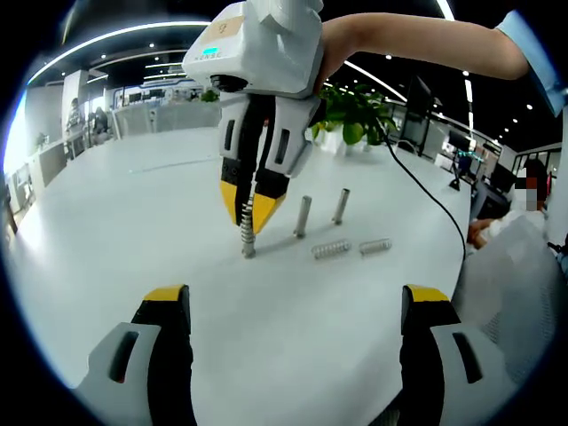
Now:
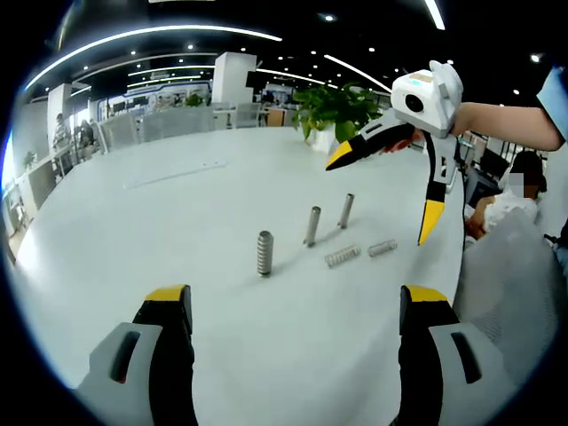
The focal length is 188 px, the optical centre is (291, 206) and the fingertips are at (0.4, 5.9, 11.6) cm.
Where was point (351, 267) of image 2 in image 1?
[338, 261]
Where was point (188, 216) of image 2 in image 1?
[188, 201]
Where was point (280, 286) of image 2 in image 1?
[269, 275]
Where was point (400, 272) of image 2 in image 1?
[394, 271]
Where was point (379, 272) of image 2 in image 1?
[371, 270]
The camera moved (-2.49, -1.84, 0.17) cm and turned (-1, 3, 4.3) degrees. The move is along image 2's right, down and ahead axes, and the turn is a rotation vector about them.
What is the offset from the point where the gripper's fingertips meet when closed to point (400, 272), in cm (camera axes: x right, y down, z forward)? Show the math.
In image 1: (394, 271)
Lens distortion: too large to triangulate
Estimated depth ≈ 21.9 cm
Right of the camera ≈ 15.2 cm
Down from the camera ≈ 9.2 cm
From the fingertips = (right, down, depth) − fingertips = (15.2, 9.2, 21.9) − (0.4, 5.9, 11.6) = (14.8, 3.3, 10.3) cm
Between the fingers? no
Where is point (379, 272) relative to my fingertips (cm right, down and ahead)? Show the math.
In image 1: (371, 270)
Lens distortion: too large to triangulate
Estimated depth ≈ 22.0 cm
Right of the camera ≈ 11.7 cm
Down from the camera ≈ 8.8 cm
From the fingertips = (right, down, depth) − fingertips = (11.7, 8.8, 22.0) − (0.4, 5.9, 11.6) = (11.3, 2.9, 10.4) cm
Between the fingers? no
